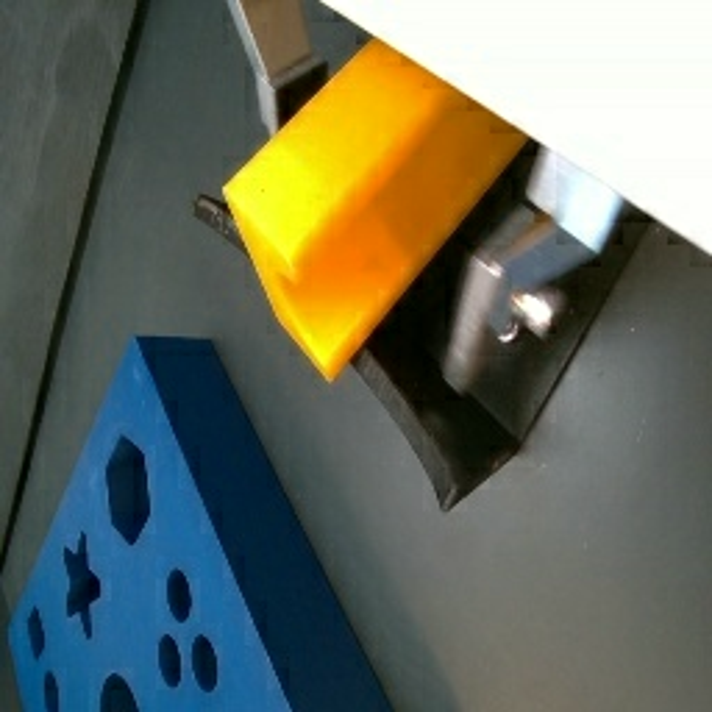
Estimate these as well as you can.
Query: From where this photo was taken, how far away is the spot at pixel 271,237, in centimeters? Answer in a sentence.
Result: The depth of the spot at pixel 271,237 is 10.0 centimeters.
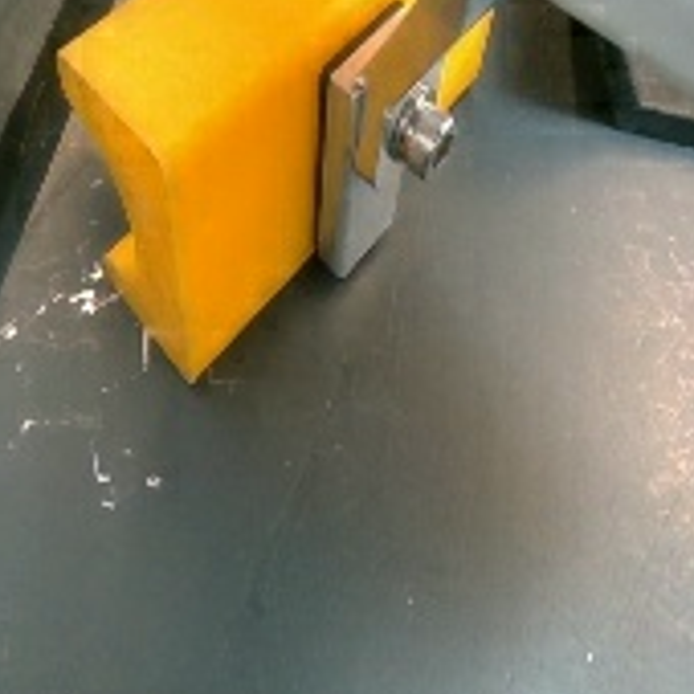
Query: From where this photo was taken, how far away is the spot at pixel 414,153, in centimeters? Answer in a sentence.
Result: The depth of the spot at pixel 414,153 is 11.7 centimeters.
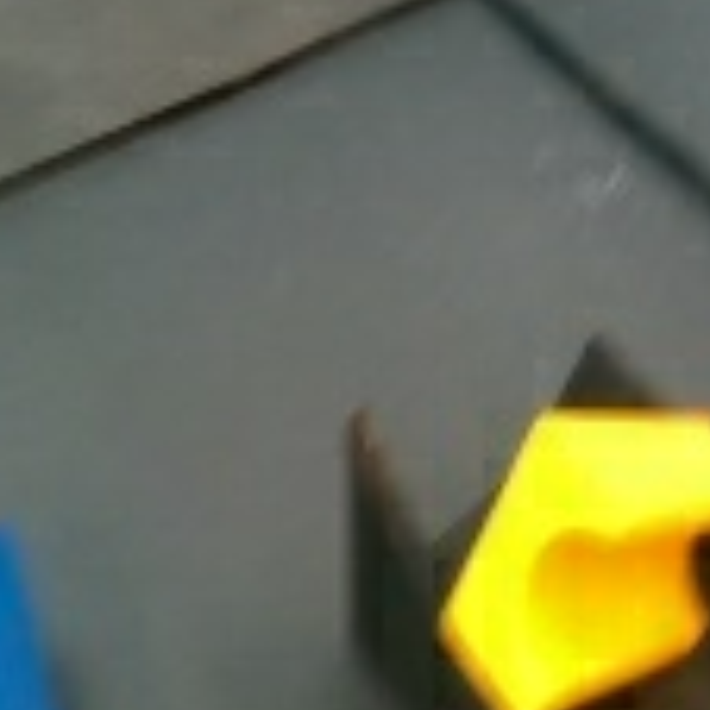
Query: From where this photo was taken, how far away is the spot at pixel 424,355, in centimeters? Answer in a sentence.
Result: The depth of the spot at pixel 424,355 is 37.8 centimeters.
